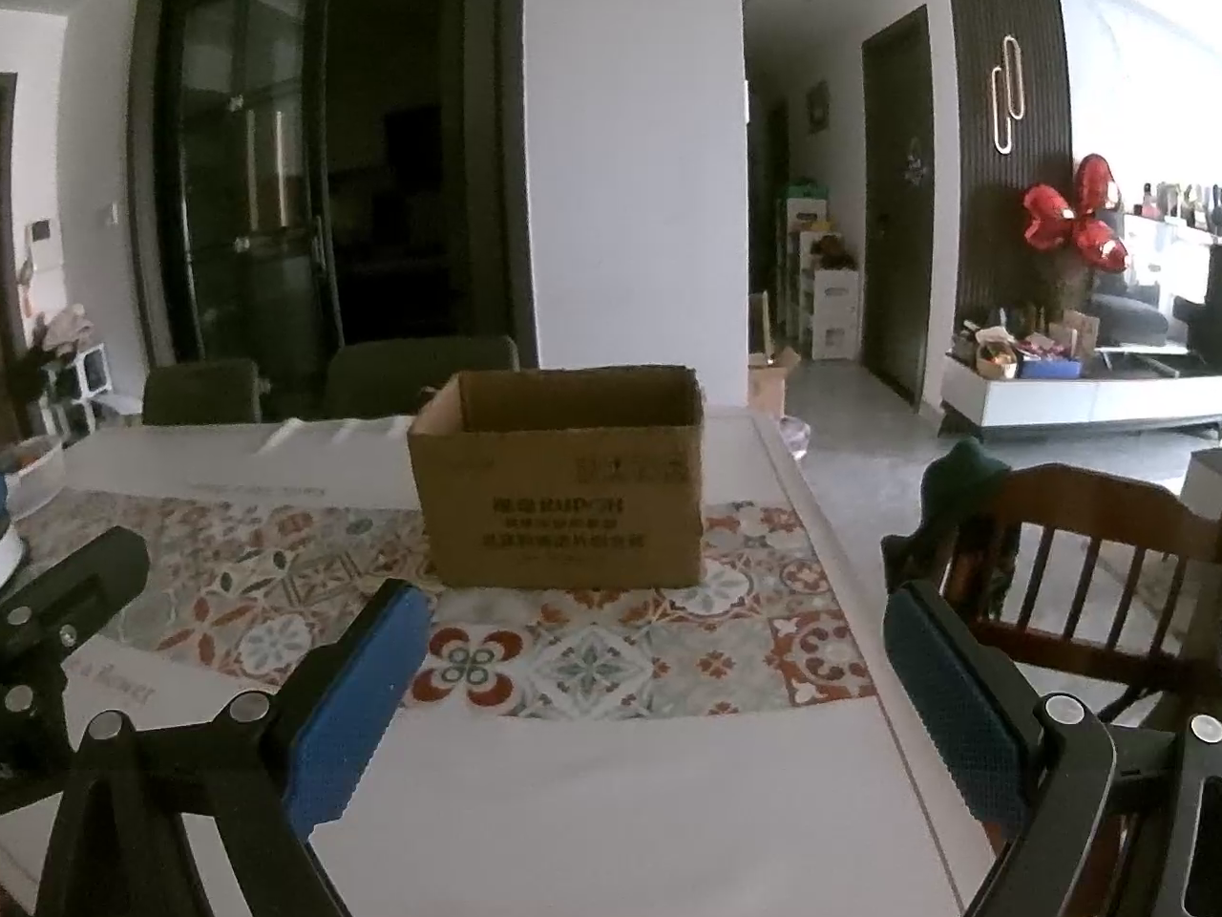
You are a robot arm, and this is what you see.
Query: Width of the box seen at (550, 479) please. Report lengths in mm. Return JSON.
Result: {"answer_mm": 225}
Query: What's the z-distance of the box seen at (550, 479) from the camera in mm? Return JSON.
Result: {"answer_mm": 435}
